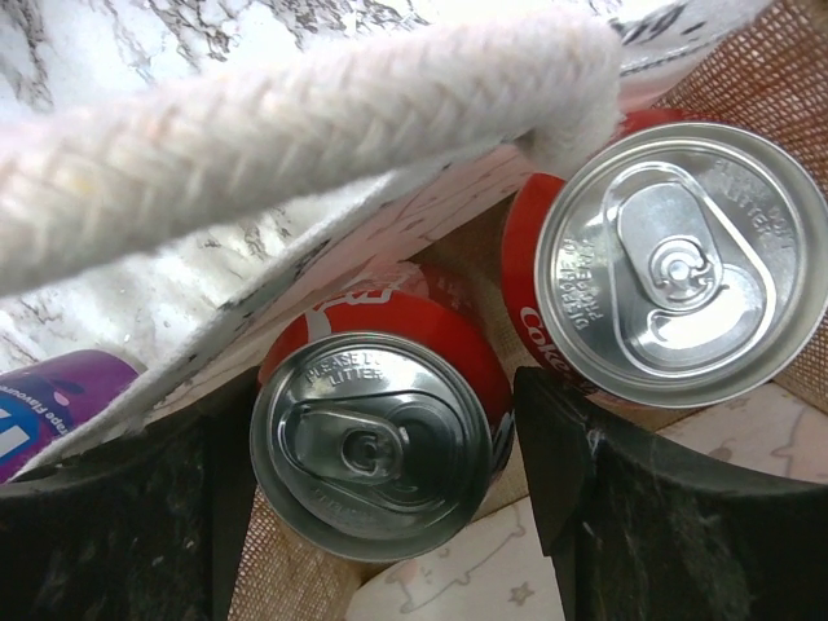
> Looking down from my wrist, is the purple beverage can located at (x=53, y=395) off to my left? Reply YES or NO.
YES
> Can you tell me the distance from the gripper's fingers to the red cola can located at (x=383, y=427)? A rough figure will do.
approx 4 cm
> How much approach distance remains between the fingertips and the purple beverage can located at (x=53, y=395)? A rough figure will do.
Roughly 2 cm.
